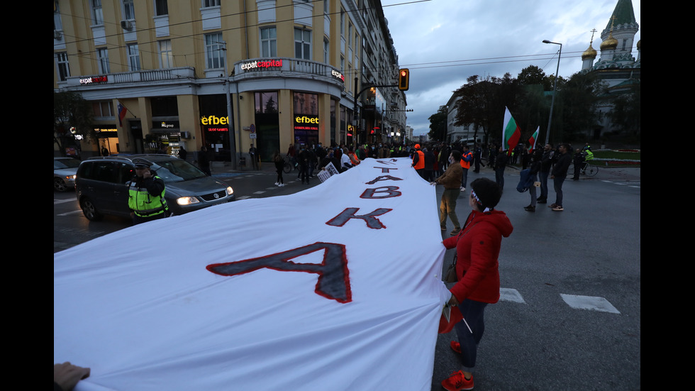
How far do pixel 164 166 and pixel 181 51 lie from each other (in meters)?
20.5

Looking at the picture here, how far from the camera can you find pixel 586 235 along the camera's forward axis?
6500 millimetres

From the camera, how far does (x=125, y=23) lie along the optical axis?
2356 centimetres

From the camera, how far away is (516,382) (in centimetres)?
251

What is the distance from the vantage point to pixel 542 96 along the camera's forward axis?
114 ft

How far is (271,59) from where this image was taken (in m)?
20.5

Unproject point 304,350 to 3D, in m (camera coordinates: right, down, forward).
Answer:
(-0.25, 0.90, 1.66)

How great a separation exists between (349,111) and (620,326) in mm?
29352

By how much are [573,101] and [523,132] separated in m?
14.2

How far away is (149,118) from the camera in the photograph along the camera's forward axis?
25031mm

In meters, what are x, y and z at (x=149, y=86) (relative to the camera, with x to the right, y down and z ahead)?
(-16.73, -9.22, 24.02)

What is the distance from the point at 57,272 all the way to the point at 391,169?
24.6 feet

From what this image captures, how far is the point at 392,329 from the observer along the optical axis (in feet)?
6.09

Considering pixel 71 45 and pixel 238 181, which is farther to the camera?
pixel 71 45

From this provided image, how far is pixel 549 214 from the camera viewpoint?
8.32m

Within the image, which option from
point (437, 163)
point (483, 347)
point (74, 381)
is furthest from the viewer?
point (437, 163)

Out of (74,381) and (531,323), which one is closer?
(74,381)

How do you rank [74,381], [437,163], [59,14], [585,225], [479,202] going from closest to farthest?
[74,381], [479,202], [585,225], [437,163], [59,14]

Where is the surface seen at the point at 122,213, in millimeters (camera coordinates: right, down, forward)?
(-5632, 461, 7117)

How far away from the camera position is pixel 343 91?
2627 centimetres

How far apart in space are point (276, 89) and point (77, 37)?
2131cm

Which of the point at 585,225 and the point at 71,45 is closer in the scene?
the point at 585,225

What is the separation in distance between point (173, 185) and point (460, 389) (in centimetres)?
730
